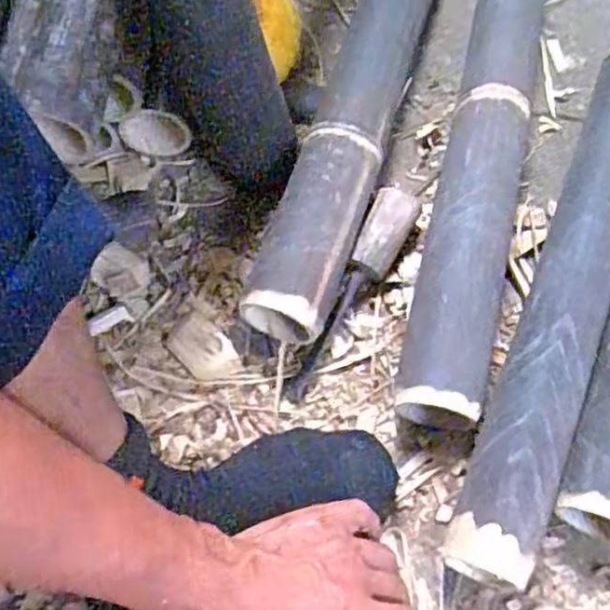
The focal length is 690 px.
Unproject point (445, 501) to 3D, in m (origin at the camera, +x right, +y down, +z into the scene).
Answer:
(0.110, 0.154, 0.544)

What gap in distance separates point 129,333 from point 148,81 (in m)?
0.220

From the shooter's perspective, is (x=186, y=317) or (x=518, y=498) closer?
(x=518, y=498)

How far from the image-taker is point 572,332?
53.6cm

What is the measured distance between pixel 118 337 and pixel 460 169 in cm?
32.8

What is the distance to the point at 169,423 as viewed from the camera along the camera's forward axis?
56.1 centimetres

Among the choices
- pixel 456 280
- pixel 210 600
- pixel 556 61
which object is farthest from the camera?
pixel 556 61

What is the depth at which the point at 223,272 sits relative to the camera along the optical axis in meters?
0.623

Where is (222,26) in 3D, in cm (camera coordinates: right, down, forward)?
(-7.1, -23.9, 58.7)

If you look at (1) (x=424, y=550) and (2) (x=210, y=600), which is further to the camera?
(1) (x=424, y=550)

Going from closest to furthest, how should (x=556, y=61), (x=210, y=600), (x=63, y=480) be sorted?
(x=63, y=480) → (x=210, y=600) → (x=556, y=61)

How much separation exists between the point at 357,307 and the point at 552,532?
237mm

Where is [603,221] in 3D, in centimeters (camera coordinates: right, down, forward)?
(25.5, -7.2, 59.0)

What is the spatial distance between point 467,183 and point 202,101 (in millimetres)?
253

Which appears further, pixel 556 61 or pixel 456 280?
pixel 556 61

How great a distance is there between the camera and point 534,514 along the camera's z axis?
0.482 m

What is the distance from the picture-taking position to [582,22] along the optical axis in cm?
72.4

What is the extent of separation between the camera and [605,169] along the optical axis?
0.609 m

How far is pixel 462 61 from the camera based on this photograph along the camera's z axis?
70.6 centimetres

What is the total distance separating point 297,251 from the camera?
55.1cm

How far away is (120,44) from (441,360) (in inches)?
13.86

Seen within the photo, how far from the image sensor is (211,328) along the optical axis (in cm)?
59.7

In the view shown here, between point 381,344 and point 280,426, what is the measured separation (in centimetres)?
11.1
